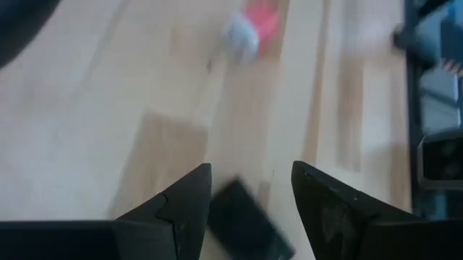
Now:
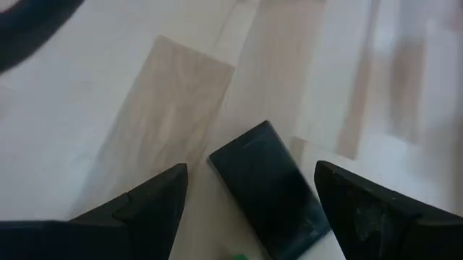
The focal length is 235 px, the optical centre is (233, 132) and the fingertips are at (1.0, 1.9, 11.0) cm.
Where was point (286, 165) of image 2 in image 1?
[255, 211]
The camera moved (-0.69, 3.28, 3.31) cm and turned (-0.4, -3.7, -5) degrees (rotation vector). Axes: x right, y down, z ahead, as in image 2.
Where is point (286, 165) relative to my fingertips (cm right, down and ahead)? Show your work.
Same point in image 1: (255, 211)
Lens distortion: small
Without the rotation = (255, 211) rotated by (0.4, 3.7, 5) degrees = (263, 212)
Parallax in y = 212 − 165 = 47 px
Pixels from centre = 212 − 132 = 80 px
Depth = (focal length × move down − pixels from centre × move ahead) / parallax = (235 × 3.28 − 80 × 3.31) / 47 = (770.8 − 264.8) / 47 = 506 / 47 = 10.8 cm
Right of the camera = (x − centre x) × depth / focal length = (286 − 233) × 10.8 / 235 = 2.4 cm
Down from the camera = (y − centre y) × depth / focal length = (165 − 132) × 10.8 / 235 = 1.5 cm
Offset = (right, down, depth) − fingertips = (2.4, 1.5, 10.8) − (1.0, 1.9, 11.0) = (1.4, -0.4, -0.2) cm
Is that point where the fingertips would close? yes
